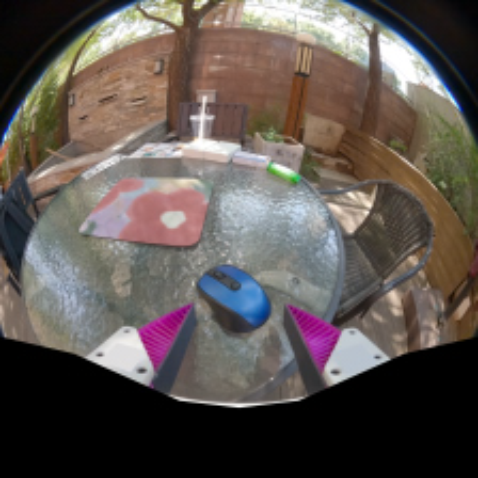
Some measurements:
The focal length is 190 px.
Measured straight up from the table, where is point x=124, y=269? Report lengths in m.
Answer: 0.000 m
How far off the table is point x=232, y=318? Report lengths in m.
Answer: 0.017 m
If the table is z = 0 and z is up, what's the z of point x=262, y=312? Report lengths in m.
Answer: 0.019 m
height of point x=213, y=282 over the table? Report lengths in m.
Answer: 0.021 m
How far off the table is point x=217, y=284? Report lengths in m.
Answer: 0.021 m
